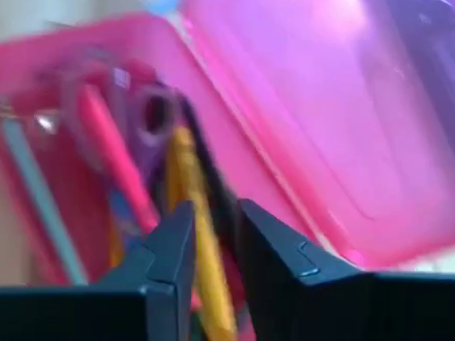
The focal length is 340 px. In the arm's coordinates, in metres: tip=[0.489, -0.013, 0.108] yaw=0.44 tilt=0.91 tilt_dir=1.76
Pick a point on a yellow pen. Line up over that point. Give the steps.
Yellow pen: pixel (217, 316)
Spot straight below the gripper: (143, 270)
Error right in the image ≈ 0.025 m
Error up in the image ≈ -0.027 m
Image right, in the arm's axes = (cos(yaw), sin(yaw)) = (cos(0.44), sin(0.44)) = (0.905, 0.426)
Image up, in the arm's axes = (-sin(yaw), cos(yaw)) = (-0.426, 0.905)
Move = error right · image right + error up · image up = 0.025 · (0.905, 0.426) + (-0.027) · (-0.426, 0.905) = (0.034, -0.014) m
Goal = tip + move = (0.489, -0.013) + (0.034, -0.014) = (0.523, -0.027) m
Distance to move = √(0.034² + (-0.014)²) = 0.037 m
Lined up already (within 0.02 m)? 0.037 ≥ 0.02, so no
